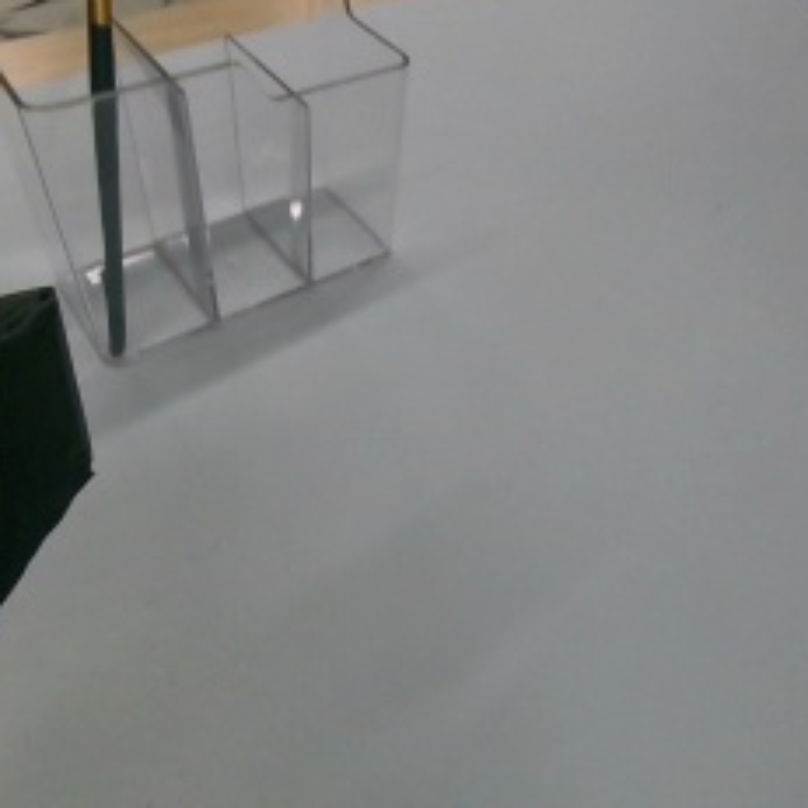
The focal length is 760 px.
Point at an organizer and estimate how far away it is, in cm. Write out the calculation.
Position in the image: (253, 117)
Opposite edges: (33, 196), (408, 61)
Span in the image = √((408 − 33)² + (196 − 61)²) = 399 px
Physical span ≈ 12.8 cm
Distance = focal length × physical span / span in the image = 760 × 12.8 / 399 = 24.4 cm
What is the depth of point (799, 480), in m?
0.27
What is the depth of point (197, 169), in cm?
23.7
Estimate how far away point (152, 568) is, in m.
0.22
